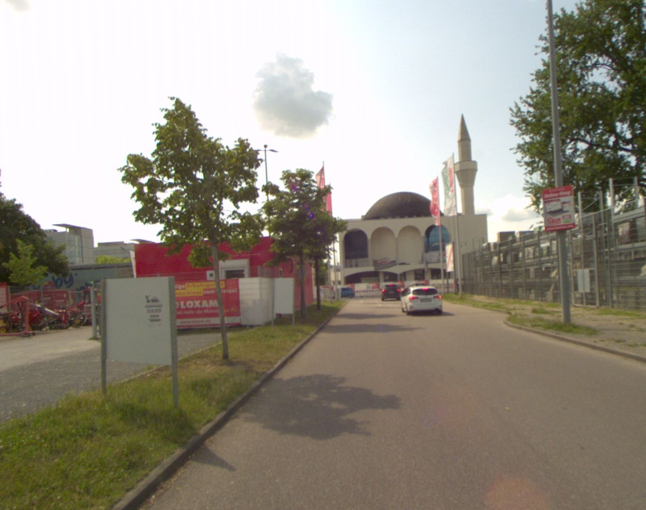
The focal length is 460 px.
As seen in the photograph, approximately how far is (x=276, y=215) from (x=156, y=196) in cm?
1113

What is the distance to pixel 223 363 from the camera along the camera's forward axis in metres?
8.76

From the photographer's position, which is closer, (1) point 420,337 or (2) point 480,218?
(1) point 420,337

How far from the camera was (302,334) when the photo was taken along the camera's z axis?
14642 mm

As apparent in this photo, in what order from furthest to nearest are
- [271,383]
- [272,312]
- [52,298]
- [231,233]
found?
[52,298] → [272,312] → [231,233] → [271,383]

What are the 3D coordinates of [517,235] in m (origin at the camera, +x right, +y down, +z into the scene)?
(13.43, -1.33, 30.32)

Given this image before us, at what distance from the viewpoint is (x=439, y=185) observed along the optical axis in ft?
148

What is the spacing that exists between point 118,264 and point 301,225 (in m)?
63.9

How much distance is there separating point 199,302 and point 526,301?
64.4 ft

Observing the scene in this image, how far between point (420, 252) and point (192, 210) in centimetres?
6645

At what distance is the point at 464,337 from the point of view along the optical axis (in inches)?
516

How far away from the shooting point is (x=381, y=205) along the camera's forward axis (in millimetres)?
76246

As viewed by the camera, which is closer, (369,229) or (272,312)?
(272,312)

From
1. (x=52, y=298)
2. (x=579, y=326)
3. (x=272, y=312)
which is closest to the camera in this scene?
(x=579, y=326)

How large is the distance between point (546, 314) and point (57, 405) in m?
17.2

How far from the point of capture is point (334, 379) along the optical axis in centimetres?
816

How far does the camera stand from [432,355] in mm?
10108

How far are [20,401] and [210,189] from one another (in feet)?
14.9

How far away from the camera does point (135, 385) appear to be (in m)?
7.38

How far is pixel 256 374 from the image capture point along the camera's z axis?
8.19 meters

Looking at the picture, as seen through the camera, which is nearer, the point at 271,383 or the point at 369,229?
the point at 271,383

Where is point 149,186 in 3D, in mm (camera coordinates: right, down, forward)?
(-3171, -1247, 8884)

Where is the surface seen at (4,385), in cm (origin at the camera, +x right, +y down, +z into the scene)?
(-613, 257, 924)
